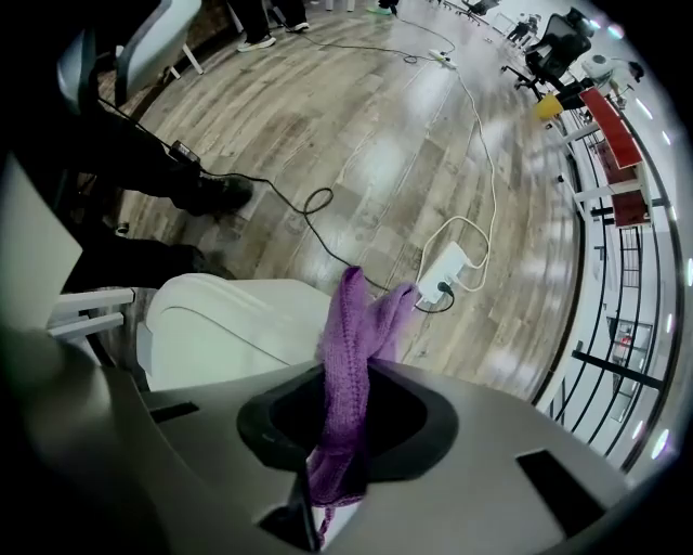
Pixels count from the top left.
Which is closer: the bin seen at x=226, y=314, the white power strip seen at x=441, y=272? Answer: the bin
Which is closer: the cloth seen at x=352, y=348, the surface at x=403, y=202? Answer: the cloth seen at x=352, y=348
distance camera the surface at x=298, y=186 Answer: ~49 centimeters
